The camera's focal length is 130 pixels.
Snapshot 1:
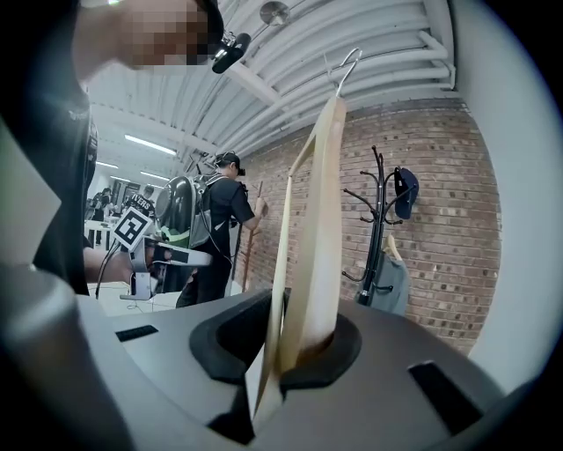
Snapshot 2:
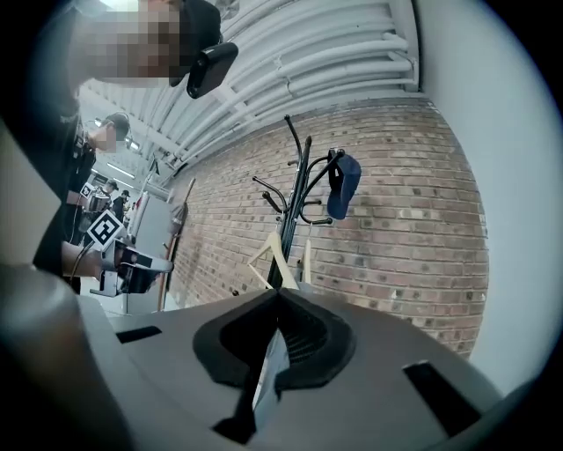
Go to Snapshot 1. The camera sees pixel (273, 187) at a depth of 163.5 centimeters.
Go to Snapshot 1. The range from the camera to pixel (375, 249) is 58.3 centimeters.
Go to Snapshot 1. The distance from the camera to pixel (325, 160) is 8.2 centimeters.
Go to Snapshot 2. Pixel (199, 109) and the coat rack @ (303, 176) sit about 219.1 centimeters from each other.
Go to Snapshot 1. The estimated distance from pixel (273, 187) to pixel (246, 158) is 115.5 centimeters.
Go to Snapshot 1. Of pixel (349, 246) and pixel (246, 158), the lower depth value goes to pixel (349, 246).
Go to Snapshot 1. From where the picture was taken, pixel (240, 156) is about 247.0 centimeters away.
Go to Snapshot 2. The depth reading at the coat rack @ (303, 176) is 47.7 centimeters.
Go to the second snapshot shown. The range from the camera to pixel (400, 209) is 49.3 centimeters.
